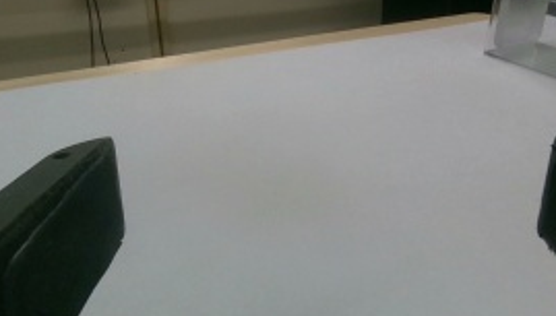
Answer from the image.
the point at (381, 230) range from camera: 0.245 meters
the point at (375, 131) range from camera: 0.340 meters
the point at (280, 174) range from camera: 0.289 meters
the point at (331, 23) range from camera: 1.869 meters
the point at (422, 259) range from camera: 0.228 meters
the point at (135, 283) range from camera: 0.214 meters
